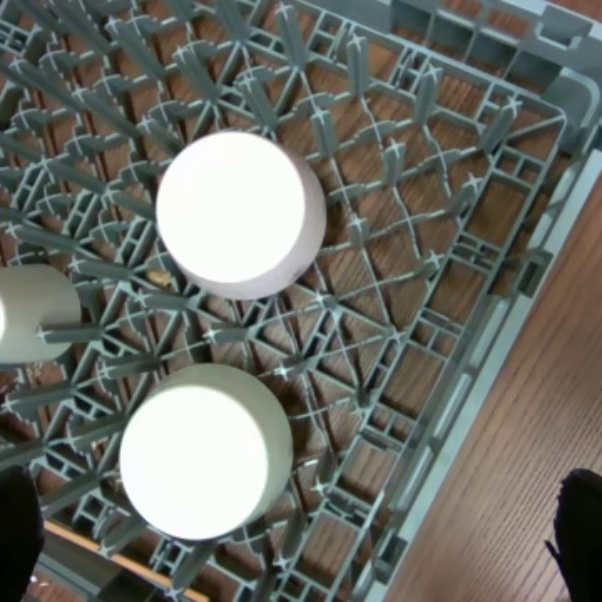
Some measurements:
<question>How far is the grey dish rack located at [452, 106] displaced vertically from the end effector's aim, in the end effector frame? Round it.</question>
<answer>3 cm up</answer>
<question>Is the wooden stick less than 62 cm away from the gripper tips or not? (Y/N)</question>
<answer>Y</answer>
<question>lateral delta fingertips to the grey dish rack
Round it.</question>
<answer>12 cm to the right</answer>
